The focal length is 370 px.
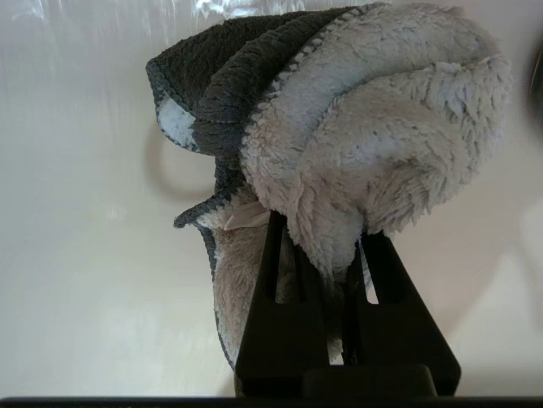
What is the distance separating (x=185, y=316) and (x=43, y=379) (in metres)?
0.071

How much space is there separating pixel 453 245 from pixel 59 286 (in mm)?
197

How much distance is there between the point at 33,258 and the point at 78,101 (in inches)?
2.90

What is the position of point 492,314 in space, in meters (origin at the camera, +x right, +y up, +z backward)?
(0.121, -0.060, -0.194)

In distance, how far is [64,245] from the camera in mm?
175

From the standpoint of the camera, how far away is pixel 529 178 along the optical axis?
0.573 ft

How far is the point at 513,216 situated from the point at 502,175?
0.075 feet

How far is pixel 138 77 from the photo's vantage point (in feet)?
0.552

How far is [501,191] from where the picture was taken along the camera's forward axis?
0.584ft

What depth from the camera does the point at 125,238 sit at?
0.601 feet

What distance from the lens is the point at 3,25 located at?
0.492ft

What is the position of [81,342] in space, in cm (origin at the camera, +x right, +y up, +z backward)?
(-9.4, -6.9, -18.5)

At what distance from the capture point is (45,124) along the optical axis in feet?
0.534

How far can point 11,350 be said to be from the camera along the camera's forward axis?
172mm

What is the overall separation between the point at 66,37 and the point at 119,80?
2.5 centimetres

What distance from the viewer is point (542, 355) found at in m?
0.194

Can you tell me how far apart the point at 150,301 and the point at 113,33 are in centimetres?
12.7

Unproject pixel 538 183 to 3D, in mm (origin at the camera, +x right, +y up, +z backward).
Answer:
(131, 10, -175)
